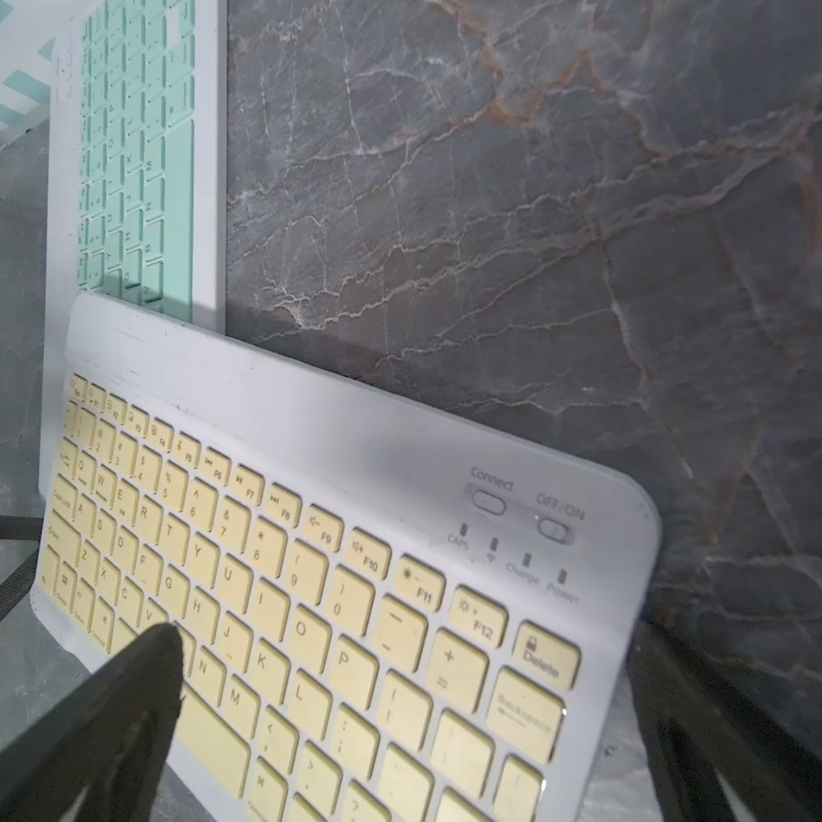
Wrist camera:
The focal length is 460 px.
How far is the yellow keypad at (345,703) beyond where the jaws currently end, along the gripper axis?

Around 0.9 inches to go.

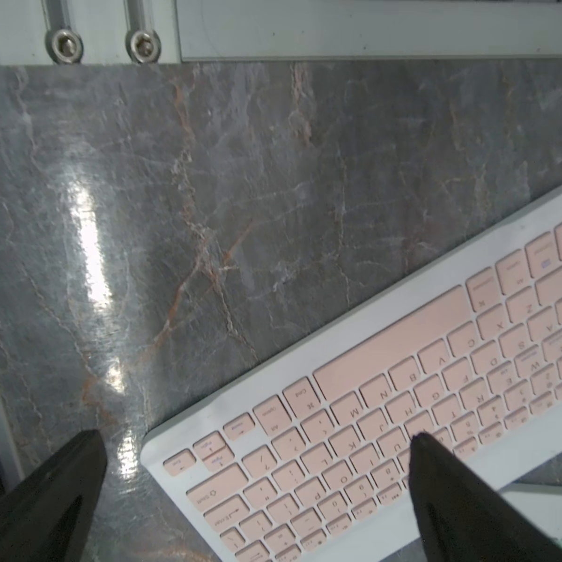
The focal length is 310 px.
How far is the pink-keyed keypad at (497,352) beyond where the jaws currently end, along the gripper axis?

Around 2.6 inches to go.

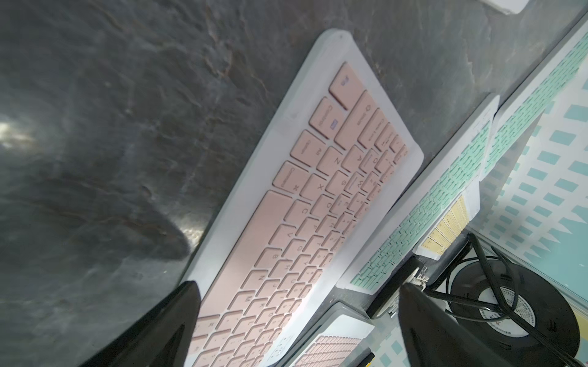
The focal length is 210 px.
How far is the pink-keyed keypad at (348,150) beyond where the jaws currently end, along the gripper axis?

Around 2.1 inches to go.

